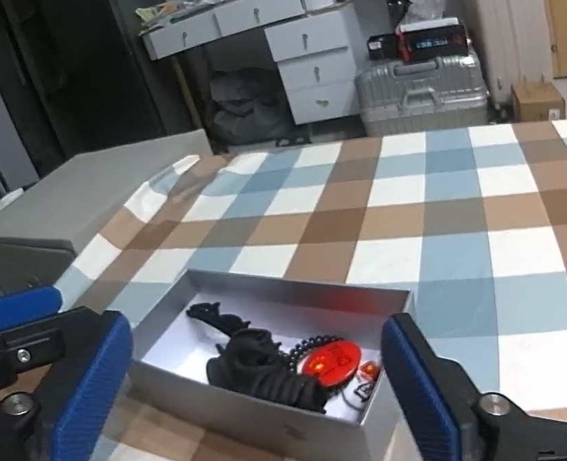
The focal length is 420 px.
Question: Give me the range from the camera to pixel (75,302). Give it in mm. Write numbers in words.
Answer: four hundred fifty-seven millimetres

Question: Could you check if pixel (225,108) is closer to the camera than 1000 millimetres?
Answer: no

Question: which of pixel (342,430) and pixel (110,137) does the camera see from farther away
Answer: pixel (110,137)

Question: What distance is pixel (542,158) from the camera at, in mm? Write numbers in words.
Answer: four hundred twenty-seven millimetres

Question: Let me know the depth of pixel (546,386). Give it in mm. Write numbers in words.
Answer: two hundred fifteen millimetres

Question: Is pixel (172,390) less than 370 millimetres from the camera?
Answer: yes

